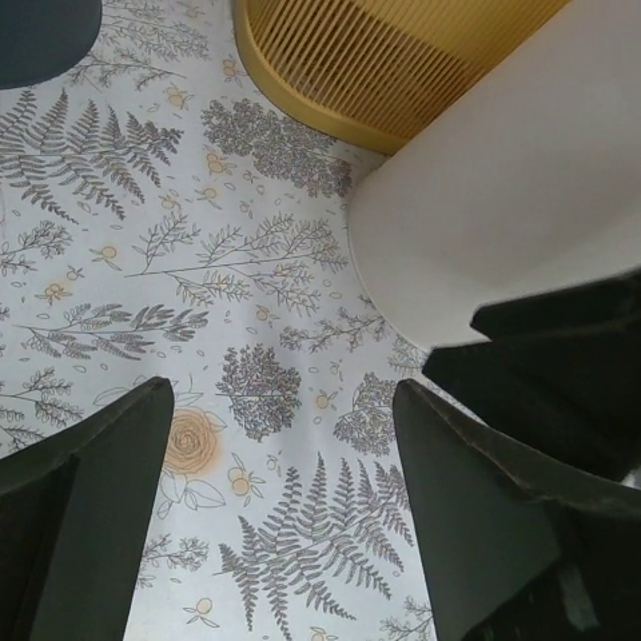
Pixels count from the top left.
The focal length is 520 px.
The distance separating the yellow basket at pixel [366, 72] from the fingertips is 326 millimetres.
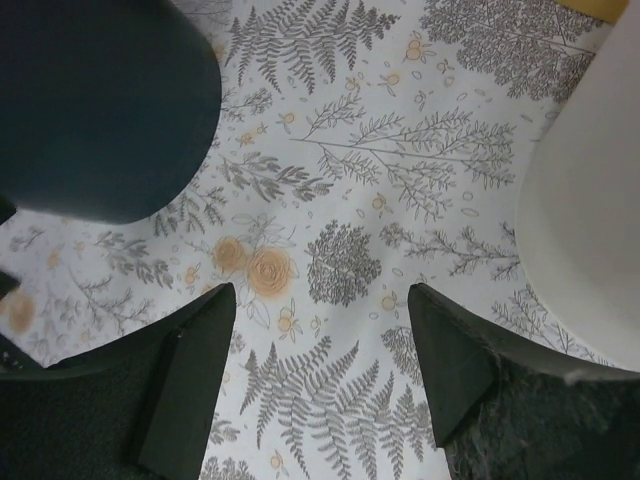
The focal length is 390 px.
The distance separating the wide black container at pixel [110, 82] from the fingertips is 214 millimetres.
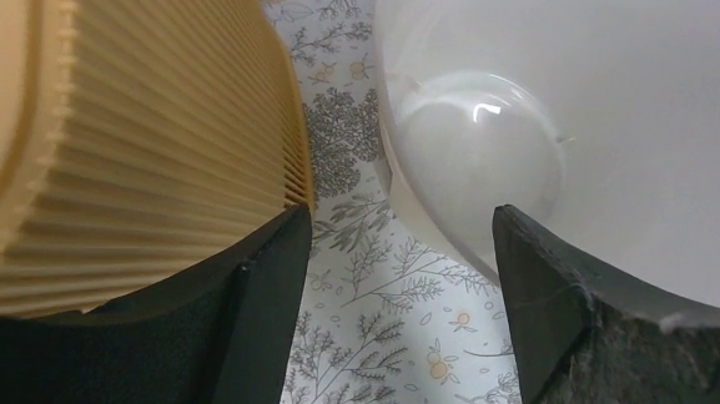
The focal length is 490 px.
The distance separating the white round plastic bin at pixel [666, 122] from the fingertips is 180 millimetres.
